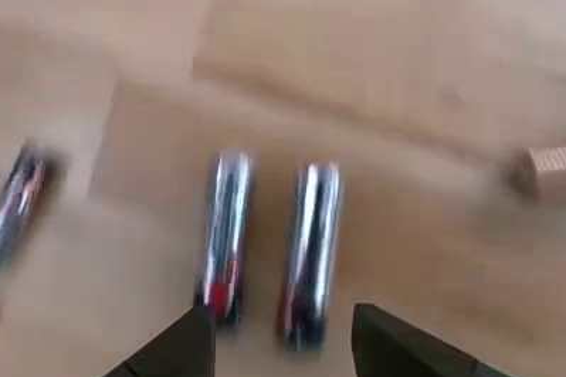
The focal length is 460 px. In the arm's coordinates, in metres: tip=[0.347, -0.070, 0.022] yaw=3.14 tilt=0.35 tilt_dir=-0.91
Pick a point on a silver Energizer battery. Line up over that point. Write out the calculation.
Silver Energizer battery: at (305, 284)
Where the gripper would land: (296, 302)
Error right in the image ≈ 0.003 m
Error up in the image ≈ 0.005 m
Image right, in the arm's axes = (cos(yaw), sin(yaw)) = (cos(3.14), sin(3.14)) = (-1.000, 0.002)
Image up, in the arm's axes = (-sin(yaw), cos(yaw)) = (-0.002, -1.000)
Move = error right · image right + error up · image up = 0.003 · (-1.000, 0.002) + 0.005 · (-0.002, -1.000) = (-0.003, -0.005) m
Target = tip + move = (0.347, -0.070) + (-0.003, -0.005) = (0.344, -0.075) m
Distance to move = √((-0.003)² + (-0.005)²) = 0.006 m
Already lined up (within 0.02 m)? 0.006 < 0.02, so yes
